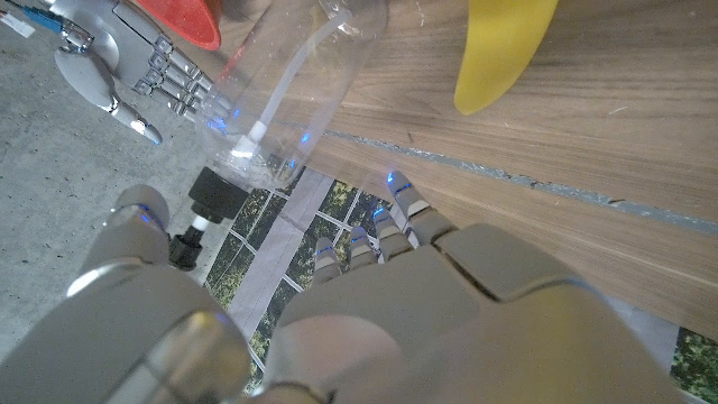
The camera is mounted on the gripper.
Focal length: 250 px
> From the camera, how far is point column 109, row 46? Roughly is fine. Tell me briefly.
Point column 109, row 46 appears at a camera distance of 32cm.
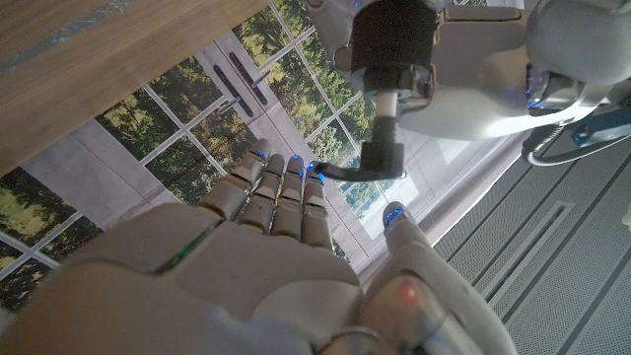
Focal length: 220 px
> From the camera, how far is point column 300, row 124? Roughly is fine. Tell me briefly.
Point column 300, row 124 appears at a camera distance of 59cm.
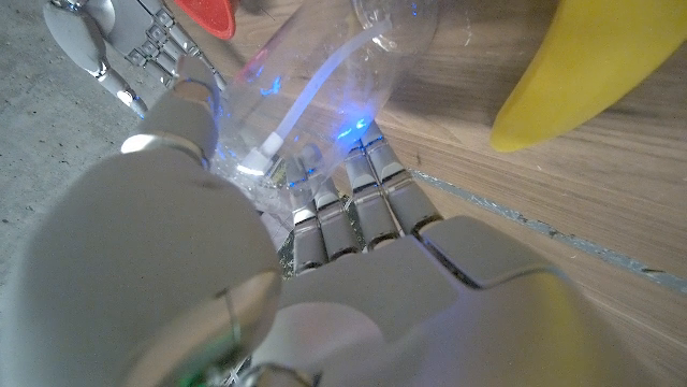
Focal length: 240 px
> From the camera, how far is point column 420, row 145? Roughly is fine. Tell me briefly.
Point column 420, row 145 appears at a camera distance of 26cm.
